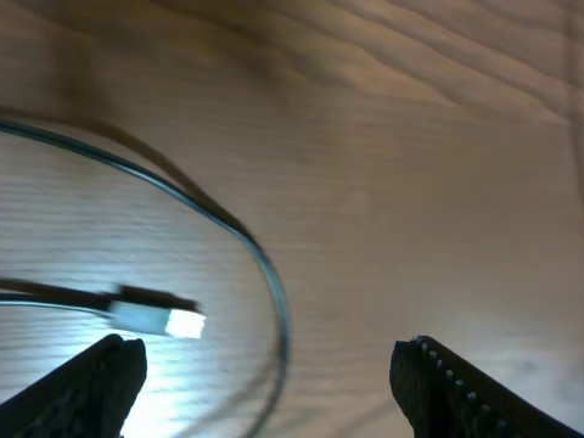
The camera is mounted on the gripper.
From where the camera is, is the point at (455, 224) the more distant one compared to the point at (529, 348)? Yes or no? -> No.
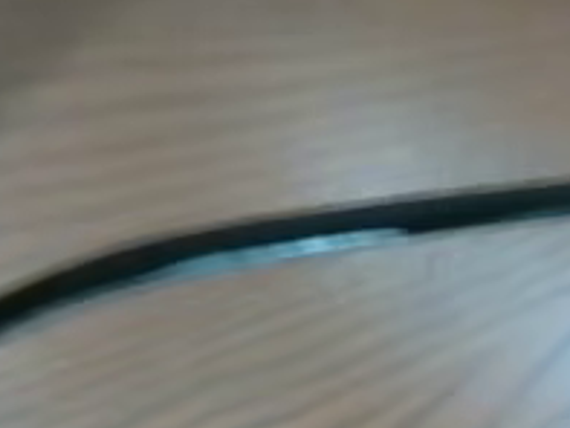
From where the camera is, is the point at (201, 360) the more distant one compared to the point at (325, 400)? Yes or no? -> No.
